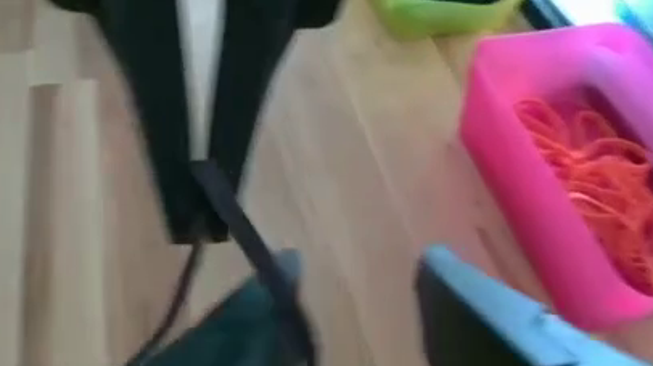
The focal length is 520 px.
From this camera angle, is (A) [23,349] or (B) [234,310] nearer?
(B) [234,310]

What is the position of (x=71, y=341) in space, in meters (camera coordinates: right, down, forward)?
(-0.132, 0.082, 0.268)

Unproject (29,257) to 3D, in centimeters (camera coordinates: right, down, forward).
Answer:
(-16.8, 4.2, 29.2)

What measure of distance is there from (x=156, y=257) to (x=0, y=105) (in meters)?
0.168

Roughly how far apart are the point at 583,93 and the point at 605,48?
0.037m

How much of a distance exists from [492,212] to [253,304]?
0.289 m

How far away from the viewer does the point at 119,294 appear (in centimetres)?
28.5

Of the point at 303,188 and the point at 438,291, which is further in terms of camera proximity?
the point at 303,188

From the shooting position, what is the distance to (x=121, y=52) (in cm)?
8.8

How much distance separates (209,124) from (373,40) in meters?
0.360

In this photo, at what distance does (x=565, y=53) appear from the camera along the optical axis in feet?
1.196

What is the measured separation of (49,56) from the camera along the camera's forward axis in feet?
1.259

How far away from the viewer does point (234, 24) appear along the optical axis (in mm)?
90

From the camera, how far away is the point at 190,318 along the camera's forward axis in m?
0.281

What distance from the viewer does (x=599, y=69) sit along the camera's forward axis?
38.0 cm

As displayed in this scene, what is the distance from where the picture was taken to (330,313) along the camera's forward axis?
0.953ft

